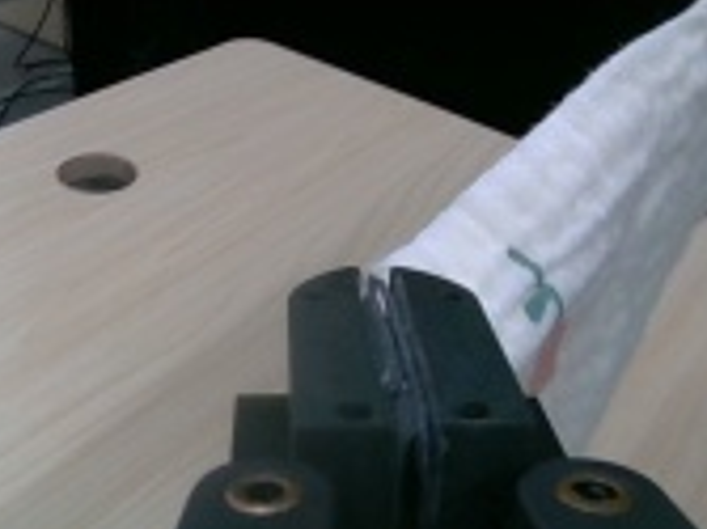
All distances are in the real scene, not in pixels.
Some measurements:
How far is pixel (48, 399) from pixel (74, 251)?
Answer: 11.6 centimetres
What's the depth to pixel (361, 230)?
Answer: 55.0 centimetres
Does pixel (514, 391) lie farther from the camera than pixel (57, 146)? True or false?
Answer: false
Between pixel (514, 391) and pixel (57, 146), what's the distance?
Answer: 55.0 centimetres
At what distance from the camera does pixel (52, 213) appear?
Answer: 52.3 centimetres
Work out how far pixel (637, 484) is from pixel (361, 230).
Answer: 47.9 centimetres
